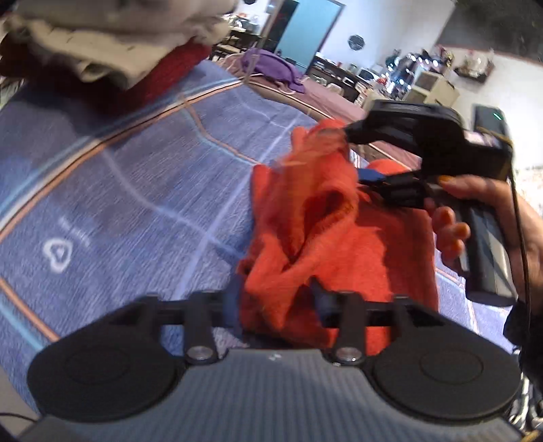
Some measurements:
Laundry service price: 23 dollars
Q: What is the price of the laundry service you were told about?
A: 23 dollars
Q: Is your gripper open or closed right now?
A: open
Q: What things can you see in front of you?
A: orange-red cloth, blue patterned bedding, a hand holding a black device, purple cloth, black gripper, folded fabric
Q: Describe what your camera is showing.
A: A crumpled orange-red cloth lies on a blue patterned bed cover in front of a black gripper, while a hand at the right holds a black device.
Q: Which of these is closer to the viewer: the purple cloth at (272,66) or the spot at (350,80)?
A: the purple cloth at (272,66)
